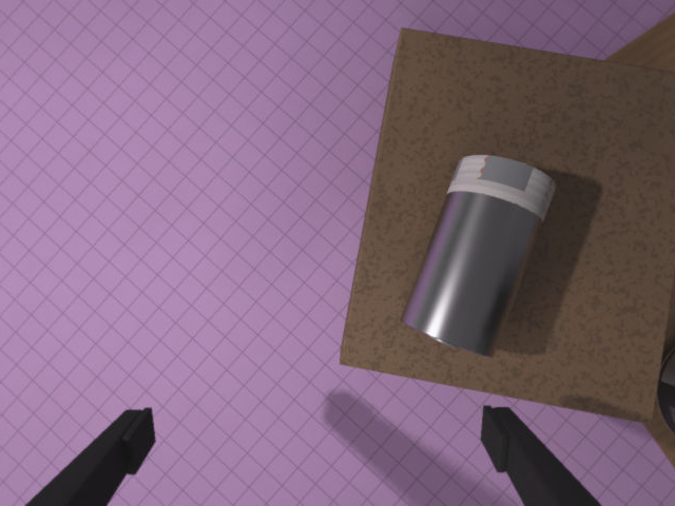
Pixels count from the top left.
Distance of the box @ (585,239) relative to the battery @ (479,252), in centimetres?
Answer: 6.1 centimetres
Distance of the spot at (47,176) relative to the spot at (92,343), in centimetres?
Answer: 8.4 centimetres
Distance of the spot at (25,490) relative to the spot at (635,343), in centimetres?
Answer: 27.5 centimetres
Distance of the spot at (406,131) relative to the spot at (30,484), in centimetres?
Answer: 23.6 centimetres
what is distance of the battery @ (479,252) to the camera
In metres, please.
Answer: 0.133 metres
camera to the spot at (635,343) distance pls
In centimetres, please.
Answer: 16.3 centimetres
